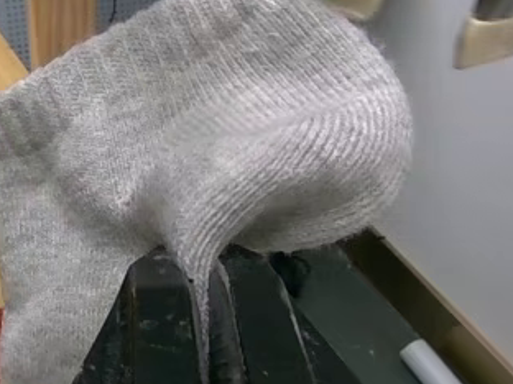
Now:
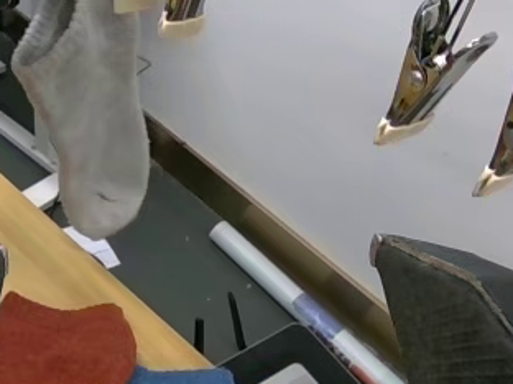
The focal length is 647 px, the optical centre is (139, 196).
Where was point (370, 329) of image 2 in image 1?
out of view
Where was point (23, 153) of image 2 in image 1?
hidden
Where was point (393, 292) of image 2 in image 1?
on the gripper
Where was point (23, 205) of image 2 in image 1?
hidden
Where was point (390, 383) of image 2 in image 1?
out of view
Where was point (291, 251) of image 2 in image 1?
out of view
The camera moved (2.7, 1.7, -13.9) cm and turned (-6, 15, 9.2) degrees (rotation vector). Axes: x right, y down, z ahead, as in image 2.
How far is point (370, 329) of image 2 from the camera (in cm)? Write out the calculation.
Same point in image 1: out of view, so can't triangulate
Depth ≈ 114.6 cm
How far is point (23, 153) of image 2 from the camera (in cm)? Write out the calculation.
Same point in image 1: hidden, so can't triangulate
Depth ≈ 146.6 cm
